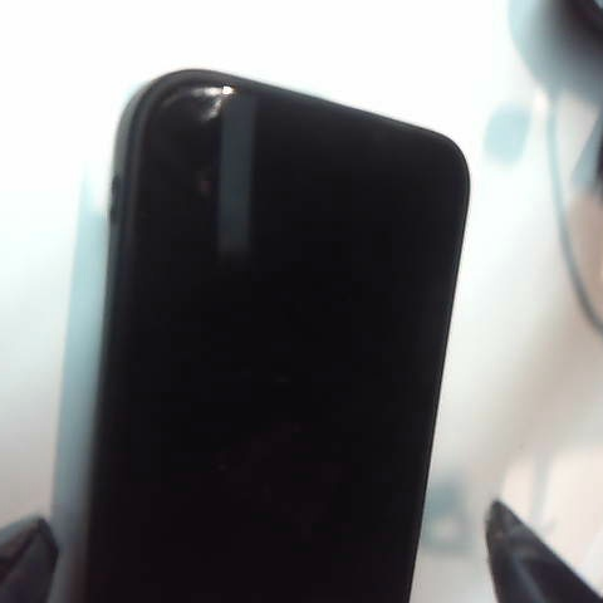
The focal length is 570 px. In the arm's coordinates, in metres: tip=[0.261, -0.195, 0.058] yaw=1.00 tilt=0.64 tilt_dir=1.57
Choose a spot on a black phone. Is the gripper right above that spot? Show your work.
Black phone: at (288, 225)
Where the gripper would land: (210, 468)
Gap right in the image ~ 0.016 m
Gap up in the image ~ 0.049 m
Image right, in the arm's axes = (cos(yaw), sin(yaw)) = (cos(1.00), sin(1.00)) = (0.540, 0.841)
Image up, in the arm's axes = (-sin(yaw), cos(yaw)) = (-0.841, 0.540)
Move = gap right * image right + gap up * image up = 0.016 * (0.540, 0.841) + 0.049 * (-0.841, 0.540) = (-0.033, 0.040) m
Goal = tip + move = (0.261, -0.195) + (-0.033, 0.040) = (0.228, -0.155) m
Distance to move = sqrt((-0.033)**2 + 0.040**2) = 0.052 m
Lined up (within 0.02 m)? 0.052 >= 0.02, so no
